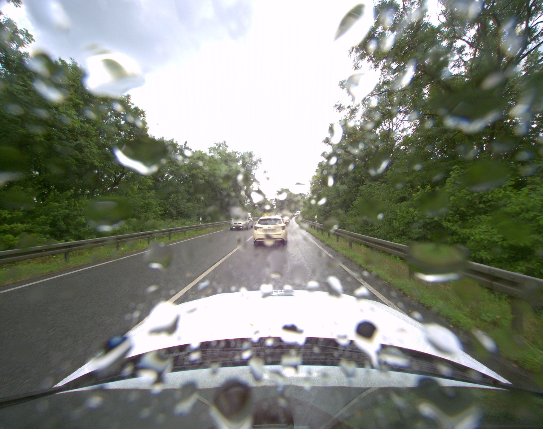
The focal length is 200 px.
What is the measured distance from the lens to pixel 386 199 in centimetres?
1092

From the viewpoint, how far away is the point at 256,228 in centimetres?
966

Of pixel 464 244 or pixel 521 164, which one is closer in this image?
pixel 464 244

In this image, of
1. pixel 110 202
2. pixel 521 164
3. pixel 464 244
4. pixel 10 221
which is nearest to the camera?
pixel 464 244

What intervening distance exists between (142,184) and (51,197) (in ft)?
36.7

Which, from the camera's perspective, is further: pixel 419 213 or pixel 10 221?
pixel 10 221

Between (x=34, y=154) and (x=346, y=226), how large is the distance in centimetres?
1679

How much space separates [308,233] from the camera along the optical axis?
51.3 feet

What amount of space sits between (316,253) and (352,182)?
41.9 feet

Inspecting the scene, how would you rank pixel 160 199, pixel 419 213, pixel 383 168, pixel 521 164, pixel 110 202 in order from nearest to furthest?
pixel 419 213
pixel 521 164
pixel 110 202
pixel 383 168
pixel 160 199

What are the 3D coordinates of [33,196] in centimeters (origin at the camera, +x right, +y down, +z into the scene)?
(-1010, -70, 847)

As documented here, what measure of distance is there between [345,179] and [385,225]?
11038mm

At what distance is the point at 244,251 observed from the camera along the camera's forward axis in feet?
27.7

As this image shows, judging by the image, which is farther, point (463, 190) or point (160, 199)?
point (160, 199)

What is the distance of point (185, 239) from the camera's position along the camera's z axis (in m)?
13.1

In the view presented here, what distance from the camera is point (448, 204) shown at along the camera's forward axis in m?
5.75

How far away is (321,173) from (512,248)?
58.5 feet

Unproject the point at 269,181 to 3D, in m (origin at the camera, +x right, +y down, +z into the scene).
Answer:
(-2.27, -11.30, 73.36)

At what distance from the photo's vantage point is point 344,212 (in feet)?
55.5

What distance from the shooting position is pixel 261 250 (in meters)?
9.44

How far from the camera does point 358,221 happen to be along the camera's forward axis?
36.1 feet

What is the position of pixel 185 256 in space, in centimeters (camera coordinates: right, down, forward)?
(-336, 159, 761)

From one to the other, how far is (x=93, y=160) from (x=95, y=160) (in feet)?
0.47
